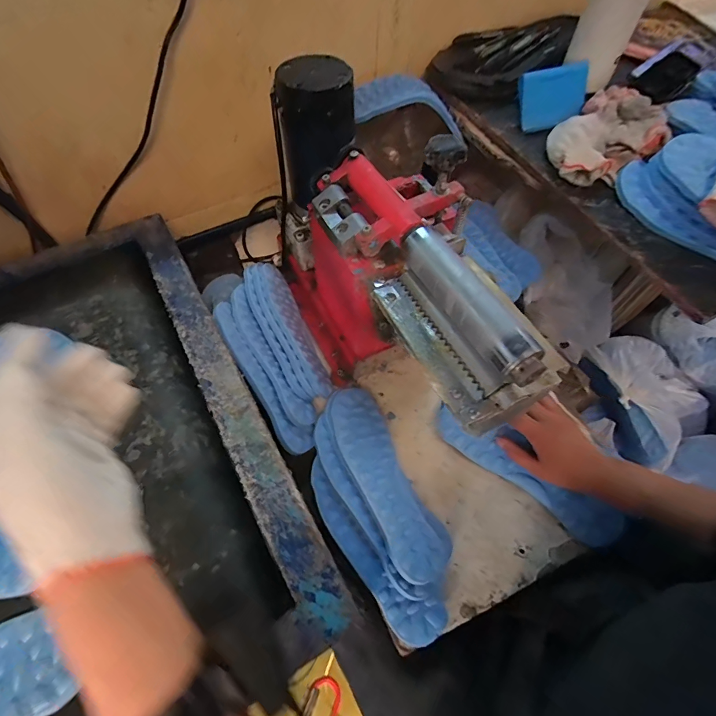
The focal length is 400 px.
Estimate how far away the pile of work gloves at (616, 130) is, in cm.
54.3
